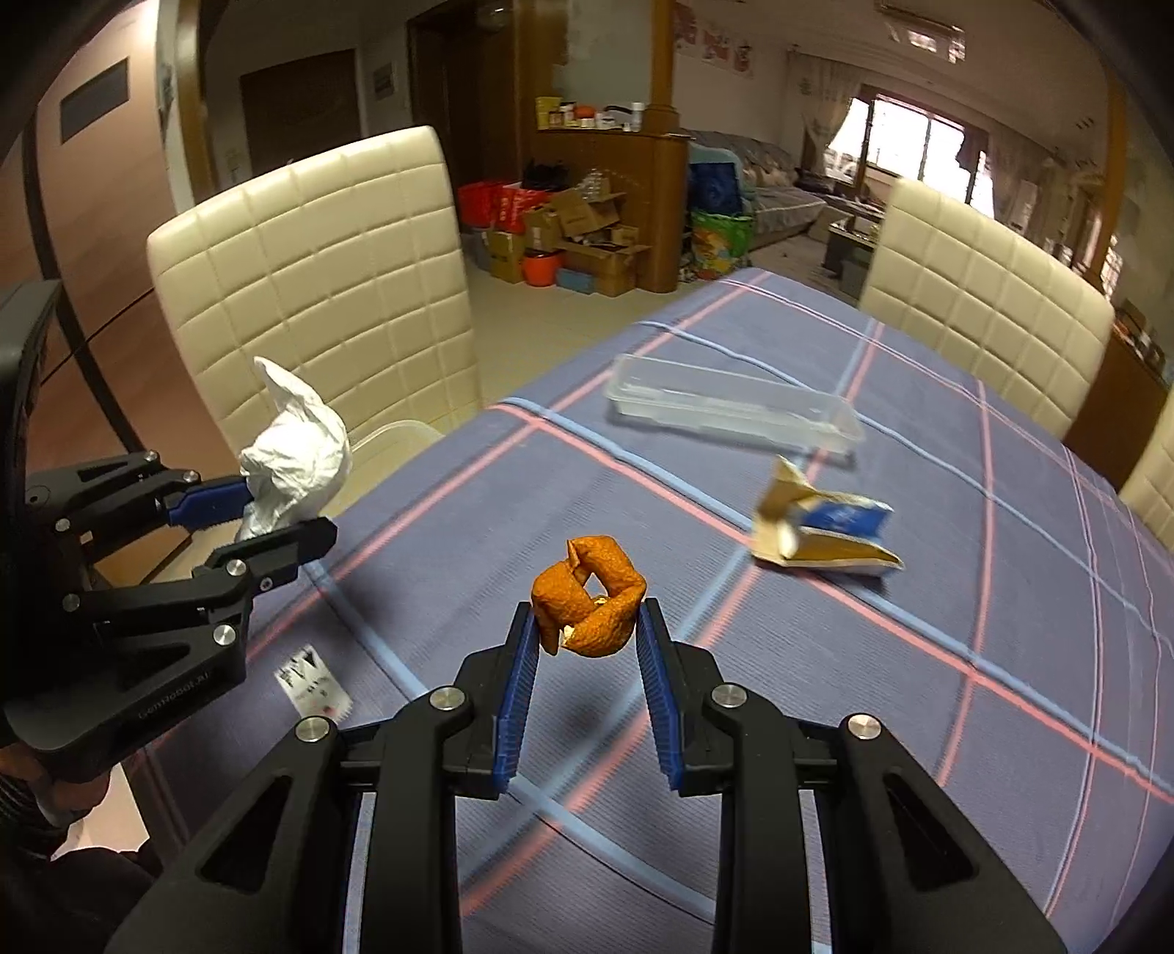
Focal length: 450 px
In order to be centred horizontally, the tissue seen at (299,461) would have to be shifted to the right.
Carrying the orange scrap to the tissue means a horizontal move to the left in the frame.
The vertical direction in the picture that takes the orange scrap to the tissue is up.
